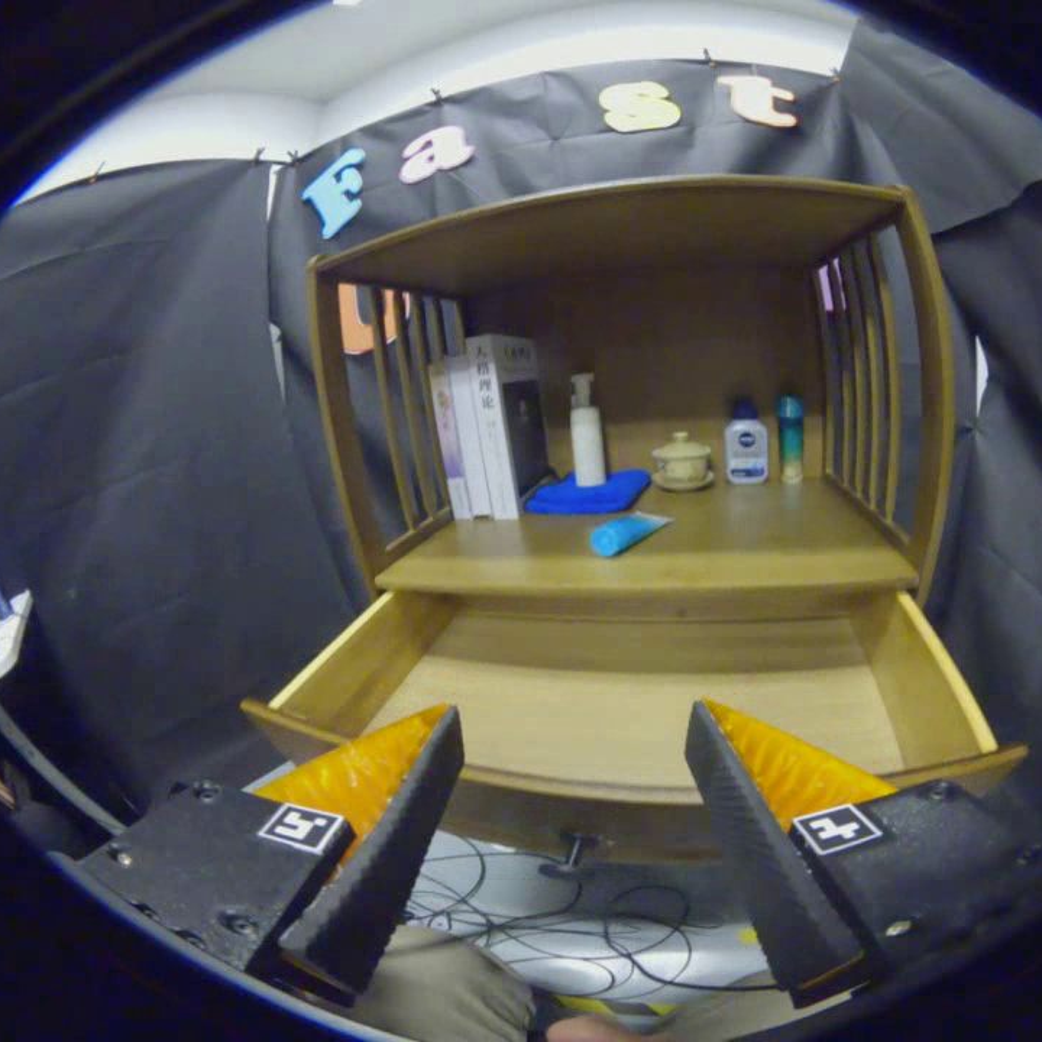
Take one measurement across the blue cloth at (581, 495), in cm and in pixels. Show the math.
True span ≈ 15.8 cm
Opposite edges: (528, 502), (644, 488)
Span in pixels = √((644 - 528)² + (502 - 488)²) = 117 px
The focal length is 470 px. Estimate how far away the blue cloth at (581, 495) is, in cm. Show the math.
Distance from the camera = focal length · true span / span in pixels = 470 · 15.8 / 117 = 63.5 cm
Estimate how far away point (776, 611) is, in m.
0.496
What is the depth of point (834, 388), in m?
0.555
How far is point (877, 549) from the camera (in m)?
0.390
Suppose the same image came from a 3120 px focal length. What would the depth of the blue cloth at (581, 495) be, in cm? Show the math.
Distance from the camera = focal length · true span / span in pixels = 3120 · 15.8 / 117 = 421.3 cm
